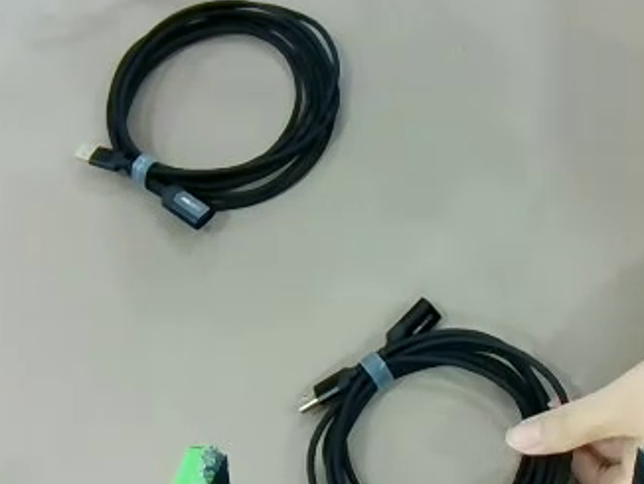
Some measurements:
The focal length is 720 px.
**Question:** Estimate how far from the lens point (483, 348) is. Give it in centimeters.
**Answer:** about 38.2 cm

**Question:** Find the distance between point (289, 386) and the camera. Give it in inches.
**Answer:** about 15.9 in

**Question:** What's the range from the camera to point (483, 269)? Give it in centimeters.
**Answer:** about 41.4 cm

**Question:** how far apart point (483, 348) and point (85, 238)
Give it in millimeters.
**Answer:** about 258 mm

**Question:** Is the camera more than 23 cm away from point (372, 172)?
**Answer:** yes

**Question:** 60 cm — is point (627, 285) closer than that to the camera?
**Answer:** yes

